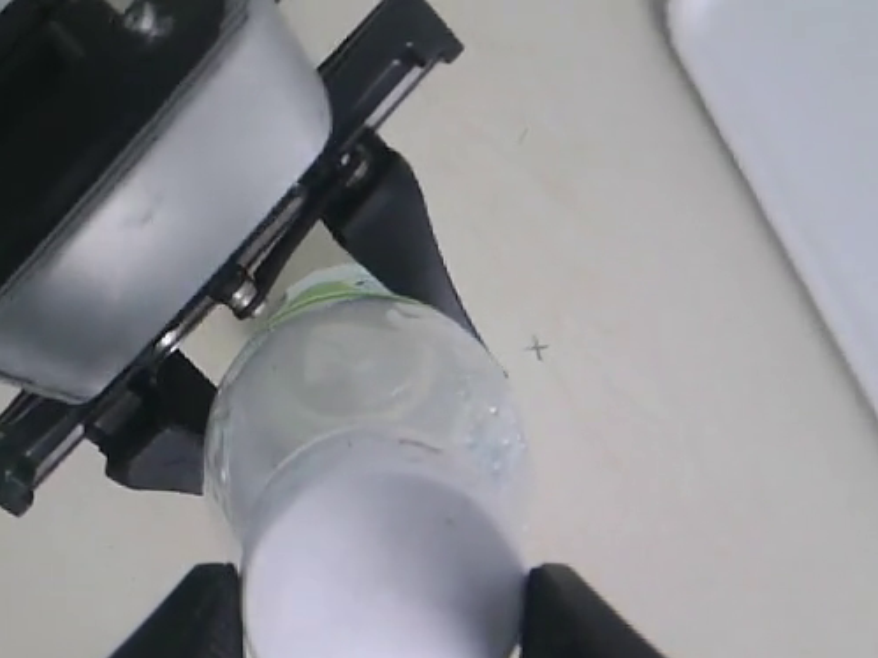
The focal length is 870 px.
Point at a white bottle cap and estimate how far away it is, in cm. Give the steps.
Pixel: (386, 572)
Opposite edges: (245, 584), (523, 584)
Span in pixels = 523 - 245 = 278 px
True span ~ 3.8 cm
Depth = focal length * true span / span in pixels = 870 * 3.8 / 278 = 11.9 cm
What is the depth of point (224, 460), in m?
0.169
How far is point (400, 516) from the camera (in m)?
0.118
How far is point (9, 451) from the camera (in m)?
0.222
